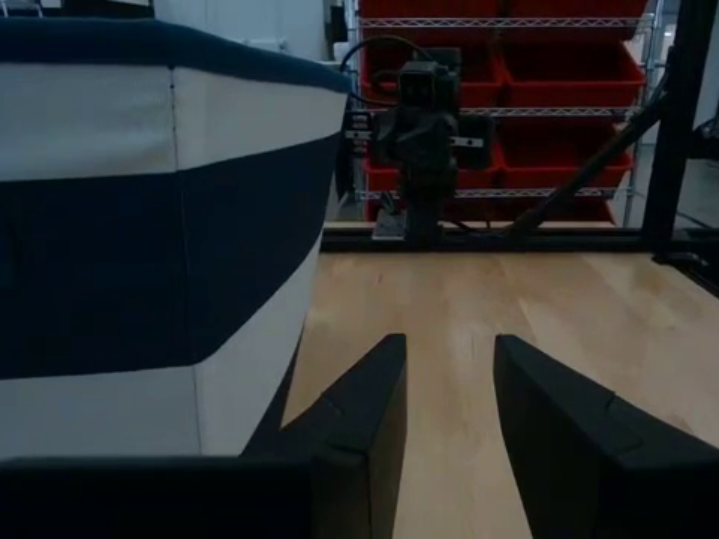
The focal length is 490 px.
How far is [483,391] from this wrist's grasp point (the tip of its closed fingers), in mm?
328

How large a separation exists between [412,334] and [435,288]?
13.3 cm

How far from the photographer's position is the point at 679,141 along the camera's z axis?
2.153 feet

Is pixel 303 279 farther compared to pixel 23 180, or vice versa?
pixel 303 279

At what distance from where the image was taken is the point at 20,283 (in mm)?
156

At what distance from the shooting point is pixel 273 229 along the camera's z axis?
22.0 centimetres

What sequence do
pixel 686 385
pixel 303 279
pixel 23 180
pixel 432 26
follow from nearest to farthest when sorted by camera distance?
pixel 23 180 → pixel 303 279 → pixel 686 385 → pixel 432 26

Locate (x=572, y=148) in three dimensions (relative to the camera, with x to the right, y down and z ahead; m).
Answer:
(0.917, -0.519, 2.003)

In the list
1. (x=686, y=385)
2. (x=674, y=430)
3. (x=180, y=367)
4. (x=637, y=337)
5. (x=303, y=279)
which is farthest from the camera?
(x=637, y=337)

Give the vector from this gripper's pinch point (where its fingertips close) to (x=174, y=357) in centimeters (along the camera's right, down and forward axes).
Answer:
(-8.4, 1.0, 6.3)

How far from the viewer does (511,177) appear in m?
2.04

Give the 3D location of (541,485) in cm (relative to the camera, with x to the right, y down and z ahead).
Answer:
(3.0, 3.5, 7.6)

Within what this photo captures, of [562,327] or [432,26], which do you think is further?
[432,26]

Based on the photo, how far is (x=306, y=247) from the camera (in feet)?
0.93

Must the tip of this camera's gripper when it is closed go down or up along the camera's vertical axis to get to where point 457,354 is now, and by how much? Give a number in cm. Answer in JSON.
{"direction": "down", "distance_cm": 6.4}

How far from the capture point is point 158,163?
0.14 m

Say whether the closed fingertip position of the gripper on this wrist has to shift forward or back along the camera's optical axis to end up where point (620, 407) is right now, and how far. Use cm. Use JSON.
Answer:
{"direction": "back", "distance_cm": 4.0}

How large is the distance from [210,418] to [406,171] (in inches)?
22.93

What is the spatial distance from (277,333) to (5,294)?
12.2cm

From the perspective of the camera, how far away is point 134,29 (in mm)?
126

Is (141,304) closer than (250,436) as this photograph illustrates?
Yes

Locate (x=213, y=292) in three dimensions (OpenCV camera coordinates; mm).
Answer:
(-50, 8, 172)

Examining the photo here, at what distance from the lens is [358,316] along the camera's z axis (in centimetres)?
56.1

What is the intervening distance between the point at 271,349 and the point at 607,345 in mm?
376

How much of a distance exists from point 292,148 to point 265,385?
4.58 inches

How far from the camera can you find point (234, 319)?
0.19m

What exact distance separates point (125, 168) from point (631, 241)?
76.8cm
